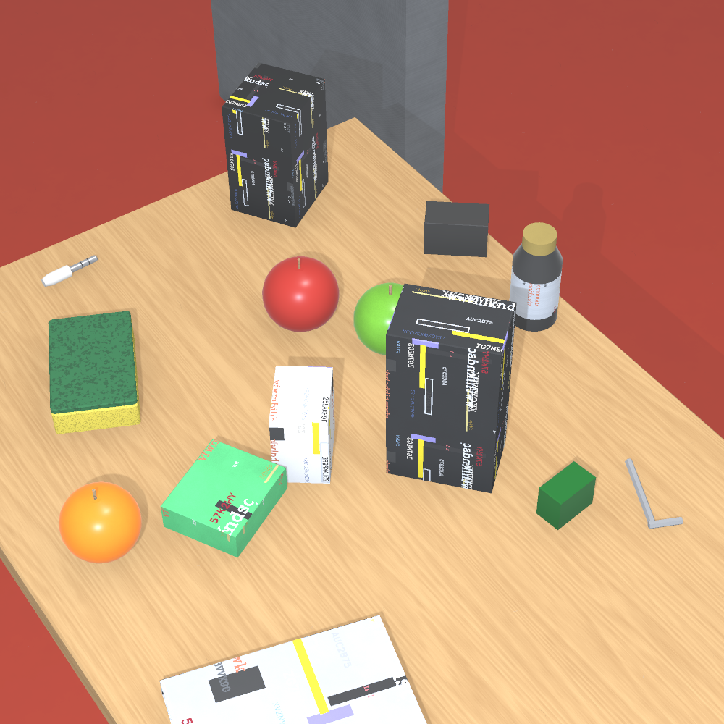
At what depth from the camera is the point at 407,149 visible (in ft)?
8.701

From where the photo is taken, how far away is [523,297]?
55.34 inches

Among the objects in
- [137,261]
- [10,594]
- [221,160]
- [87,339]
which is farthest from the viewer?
[221,160]

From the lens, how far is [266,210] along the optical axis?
1.536m

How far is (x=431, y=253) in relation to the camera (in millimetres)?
1505

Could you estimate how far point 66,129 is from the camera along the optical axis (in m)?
3.159

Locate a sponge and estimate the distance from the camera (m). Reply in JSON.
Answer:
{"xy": [93, 372], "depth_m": 1.356}

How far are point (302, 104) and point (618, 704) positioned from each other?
632 millimetres

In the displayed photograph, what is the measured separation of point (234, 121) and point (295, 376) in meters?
0.306

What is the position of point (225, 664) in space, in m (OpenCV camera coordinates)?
(-0.101, 0.224, 1.162)

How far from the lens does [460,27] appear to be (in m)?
3.396

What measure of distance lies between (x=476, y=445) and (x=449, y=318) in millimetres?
115

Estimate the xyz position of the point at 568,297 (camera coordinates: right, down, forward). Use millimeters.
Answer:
(368, -115, 2794)

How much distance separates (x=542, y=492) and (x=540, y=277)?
0.720 feet

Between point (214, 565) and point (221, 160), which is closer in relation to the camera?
point (214, 565)

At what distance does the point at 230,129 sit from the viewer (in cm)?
148.3

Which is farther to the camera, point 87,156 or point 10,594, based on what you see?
point 87,156

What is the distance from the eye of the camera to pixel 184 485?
1272mm
